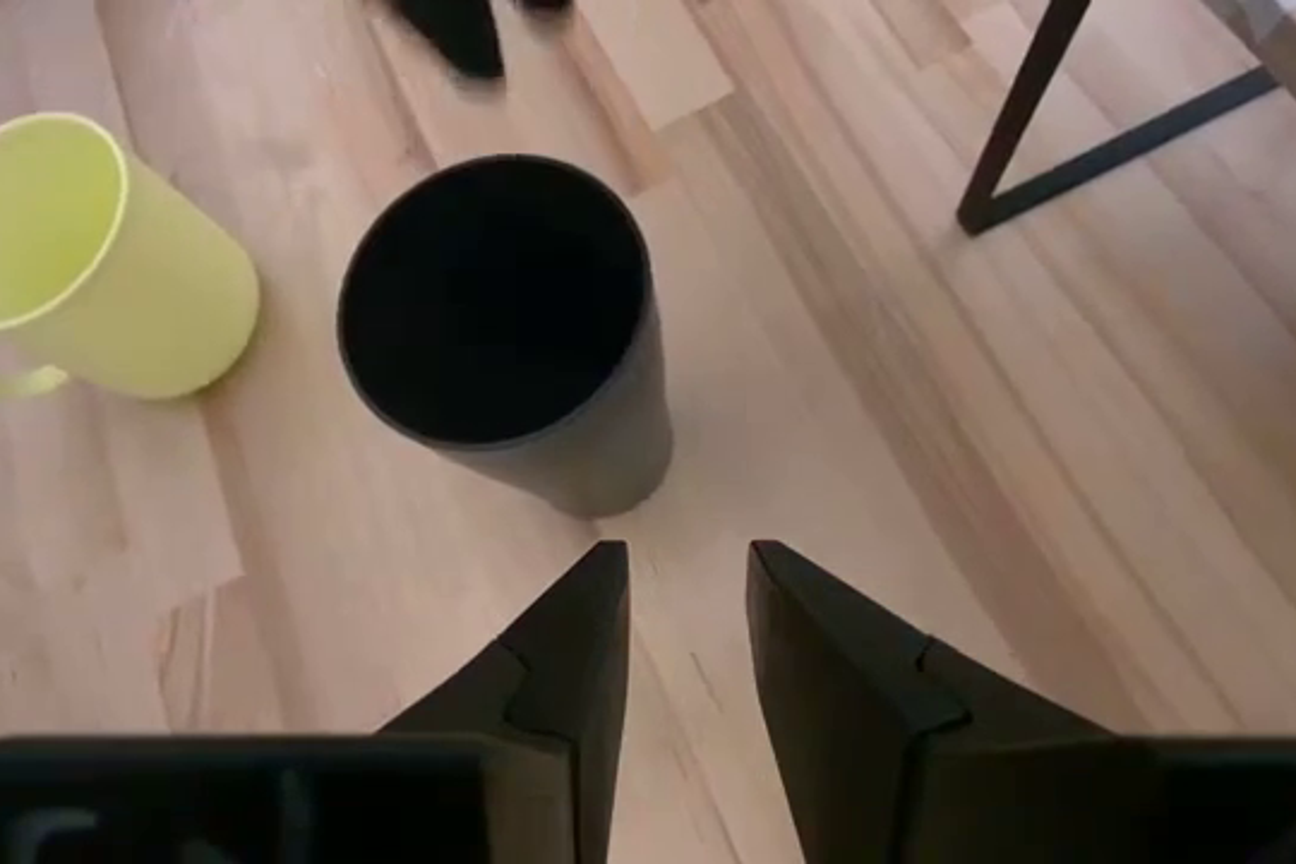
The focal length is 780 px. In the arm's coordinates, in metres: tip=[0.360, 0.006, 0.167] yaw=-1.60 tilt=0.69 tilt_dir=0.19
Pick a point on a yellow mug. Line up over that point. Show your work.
Yellow mug: pixel (99, 291)
Going straight down, the gripper lands at: (747, 640)
Offset right in the image ≈ -0.209 m
Offset up in the image ≈ 0.112 m
Image right, in the arm's axes = (cos(yaw), sin(yaw)) = (cos(-1.60), sin(-1.60)) = (-0.029, -1.000)
Image up, in the arm's axes = (-sin(yaw), cos(yaw)) = (1.000, -0.029)
Move = offset right · image right + offset up · image up = -0.209 · (-0.029, -1.000) + 0.112 · (1.000, -0.029) = (0.118, 0.206) m
Goal = tip + move = (0.360, 0.006) + (0.118, 0.206) = (0.478, 0.212) m
Length of the move = √(0.118² + 0.206²) = 0.237 m
Lined up before the move (within 0.02 m)? 0.237 ≥ 0.02, so no
